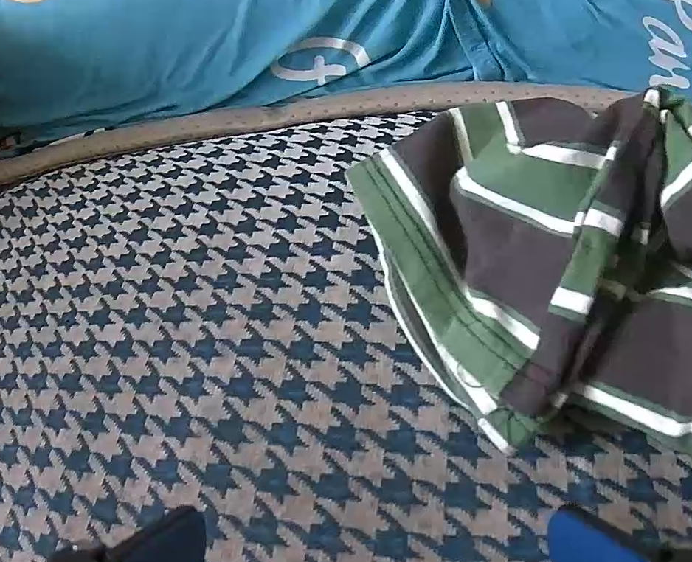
the surface at (x=108, y=63) depth value	42.9 centimetres.
measured depth of the surface at (x=448, y=465)	20.3 centimetres.
estimated depth of the surface at (x=203, y=198)	35.2 centimetres.
the surface at (x=113, y=203) observed depth	37.0 centimetres.
